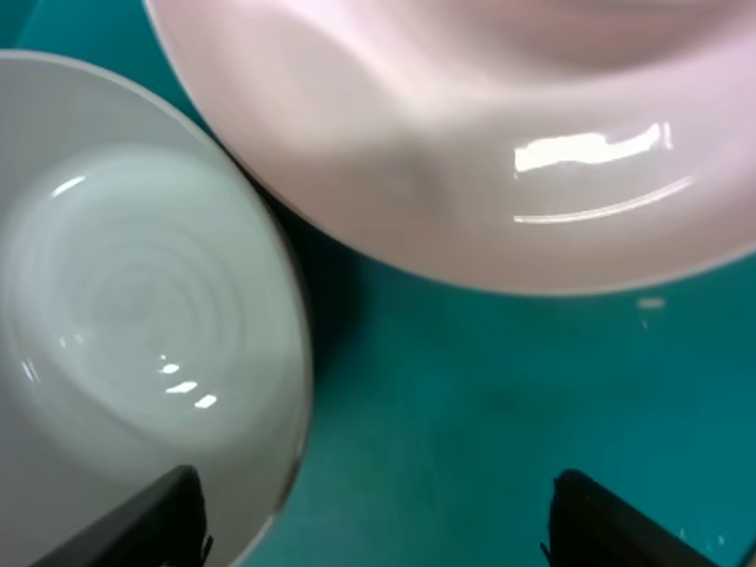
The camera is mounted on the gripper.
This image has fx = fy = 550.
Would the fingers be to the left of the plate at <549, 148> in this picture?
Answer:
yes
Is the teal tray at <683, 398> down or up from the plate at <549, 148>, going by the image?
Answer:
down
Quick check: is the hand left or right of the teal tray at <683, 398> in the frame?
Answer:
left
